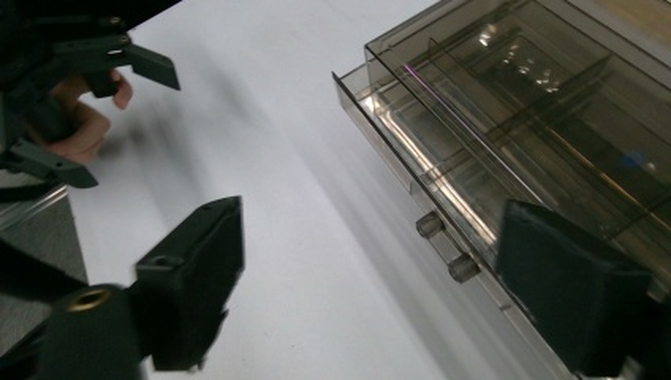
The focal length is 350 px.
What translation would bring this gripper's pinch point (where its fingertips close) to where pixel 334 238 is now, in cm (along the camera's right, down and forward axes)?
(-0.9, 3.1, 15.7)

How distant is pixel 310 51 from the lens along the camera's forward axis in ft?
1.168

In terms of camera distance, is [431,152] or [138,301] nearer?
[138,301]

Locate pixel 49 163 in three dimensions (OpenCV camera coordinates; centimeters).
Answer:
(-17.0, -1.6, 20.4)

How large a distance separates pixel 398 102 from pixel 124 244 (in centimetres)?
26.8

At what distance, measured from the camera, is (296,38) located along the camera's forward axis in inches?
14.45

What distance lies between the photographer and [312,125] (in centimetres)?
31.7

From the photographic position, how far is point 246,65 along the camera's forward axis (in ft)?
1.203

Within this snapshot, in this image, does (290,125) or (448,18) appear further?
(290,125)

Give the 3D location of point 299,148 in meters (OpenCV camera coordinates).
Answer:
(-0.032, -0.038, 0.310)

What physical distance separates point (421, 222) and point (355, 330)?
111 mm

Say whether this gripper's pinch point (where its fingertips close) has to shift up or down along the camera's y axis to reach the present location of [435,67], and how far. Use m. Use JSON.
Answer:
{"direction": "up", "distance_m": 0.092}

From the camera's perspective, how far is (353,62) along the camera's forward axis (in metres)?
0.337

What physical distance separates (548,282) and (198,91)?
0.370 m

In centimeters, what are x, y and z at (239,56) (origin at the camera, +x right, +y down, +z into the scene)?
(-10.4, -14.6, 37.5)

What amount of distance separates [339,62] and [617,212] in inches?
10.21

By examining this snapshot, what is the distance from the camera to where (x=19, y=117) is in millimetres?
225

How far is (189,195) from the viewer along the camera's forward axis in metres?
0.314

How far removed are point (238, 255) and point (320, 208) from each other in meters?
0.194

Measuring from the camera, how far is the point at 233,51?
380 mm

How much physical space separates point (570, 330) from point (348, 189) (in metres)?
0.218

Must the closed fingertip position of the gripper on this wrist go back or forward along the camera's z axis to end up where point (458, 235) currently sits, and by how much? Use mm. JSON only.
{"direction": "forward", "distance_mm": 42}

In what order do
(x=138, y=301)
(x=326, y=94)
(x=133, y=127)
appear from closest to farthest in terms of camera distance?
1. (x=138, y=301)
2. (x=326, y=94)
3. (x=133, y=127)

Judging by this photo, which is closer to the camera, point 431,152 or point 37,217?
point 431,152

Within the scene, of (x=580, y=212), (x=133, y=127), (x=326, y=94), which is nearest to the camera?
(x=580, y=212)

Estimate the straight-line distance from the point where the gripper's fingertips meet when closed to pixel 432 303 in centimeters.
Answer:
15.3

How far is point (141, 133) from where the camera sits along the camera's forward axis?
1.170ft
